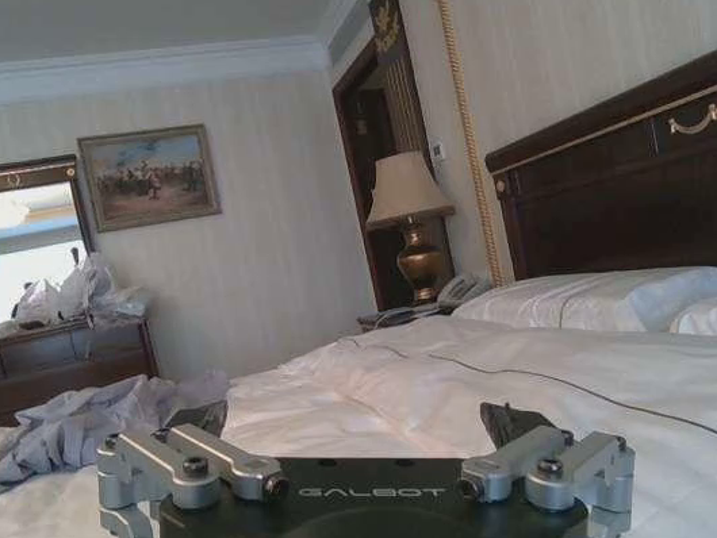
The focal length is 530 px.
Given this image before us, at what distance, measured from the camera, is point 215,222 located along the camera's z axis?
3558mm

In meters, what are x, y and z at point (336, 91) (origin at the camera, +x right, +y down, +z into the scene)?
(-0.161, -1.252, 3.777)

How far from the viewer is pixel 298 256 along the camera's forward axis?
12.261 feet

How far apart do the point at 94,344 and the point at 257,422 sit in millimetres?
2159

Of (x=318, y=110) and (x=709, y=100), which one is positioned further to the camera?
(x=318, y=110)

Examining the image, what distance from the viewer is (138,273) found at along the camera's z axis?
337.1 centimetres

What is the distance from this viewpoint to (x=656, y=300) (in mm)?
1274

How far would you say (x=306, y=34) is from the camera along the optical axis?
12.422 feet

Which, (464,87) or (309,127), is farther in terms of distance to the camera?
(309,127)

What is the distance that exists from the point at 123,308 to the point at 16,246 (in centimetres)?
89.7

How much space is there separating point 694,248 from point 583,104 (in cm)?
59.6

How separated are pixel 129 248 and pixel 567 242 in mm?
2653

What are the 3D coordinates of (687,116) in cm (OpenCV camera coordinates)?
(84.3, -39.0, 141.4)

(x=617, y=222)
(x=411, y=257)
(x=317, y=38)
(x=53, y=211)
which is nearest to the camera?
(x=617, y=222)

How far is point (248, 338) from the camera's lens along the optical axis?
3.584m

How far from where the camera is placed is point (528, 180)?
2029 millimetres

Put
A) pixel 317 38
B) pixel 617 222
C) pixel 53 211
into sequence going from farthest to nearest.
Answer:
pixel 317 38
pixel 53 211
pixel 617 222

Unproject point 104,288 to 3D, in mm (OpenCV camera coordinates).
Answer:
(-1422, 110, 2884)

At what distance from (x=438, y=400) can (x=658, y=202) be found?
3.621 ft

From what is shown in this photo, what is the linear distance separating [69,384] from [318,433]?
2455 millimetres

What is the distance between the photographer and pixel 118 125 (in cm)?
337.4

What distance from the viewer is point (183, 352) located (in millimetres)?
3434

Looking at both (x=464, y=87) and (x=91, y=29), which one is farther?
(x=91, y=29)
